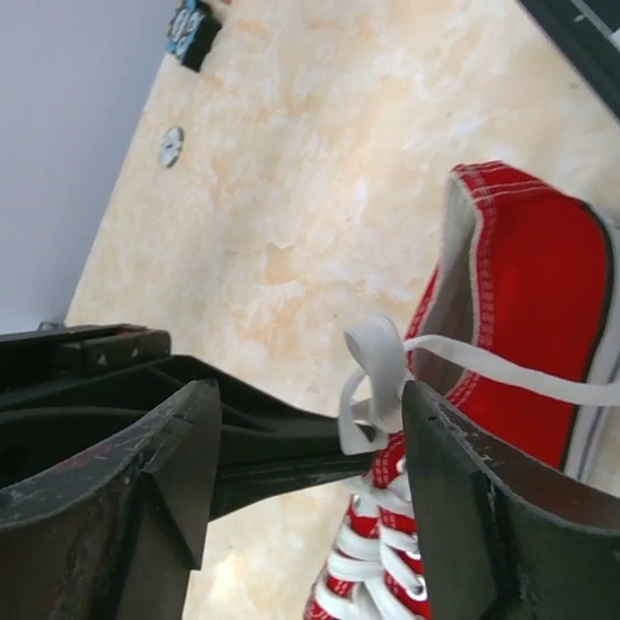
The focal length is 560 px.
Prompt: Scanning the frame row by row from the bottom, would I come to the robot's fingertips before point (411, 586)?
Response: No.

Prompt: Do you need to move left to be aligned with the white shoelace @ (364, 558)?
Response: No

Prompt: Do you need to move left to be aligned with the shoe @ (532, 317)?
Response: No

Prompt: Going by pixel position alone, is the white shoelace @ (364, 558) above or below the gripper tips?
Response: In the image, the white shoelace @ (364, 558) is below the gripper tips.

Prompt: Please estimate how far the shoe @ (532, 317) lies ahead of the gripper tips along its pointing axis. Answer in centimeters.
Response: Still 4 centimeters.

